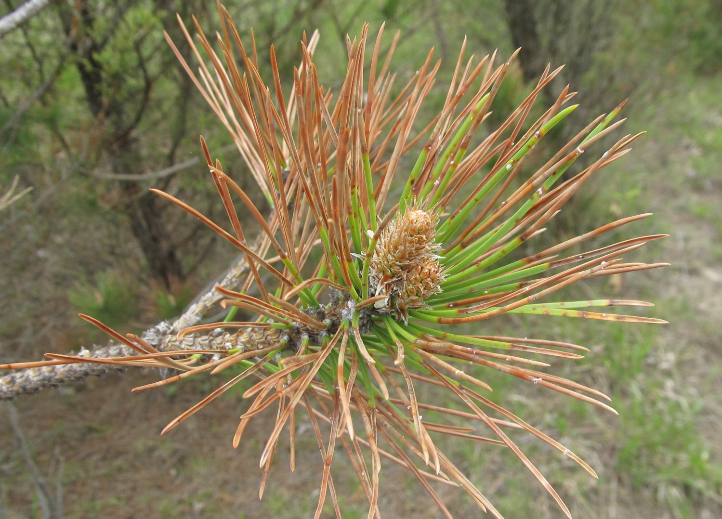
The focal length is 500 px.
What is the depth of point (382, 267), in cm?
14.7
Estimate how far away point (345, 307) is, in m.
0.15
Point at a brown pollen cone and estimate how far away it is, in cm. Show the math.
Pixel: (406, 263)
Edges: (396, 316), (418, 206)
Span in the image = √((418 − 396)² + (316 − 206)²) = 112 px
True span ≈ 3.2 cm
Distance from the camera = focal length × true span ÷ span in the image = 500 × 3.2 ÷ 112 = 14.3 cm
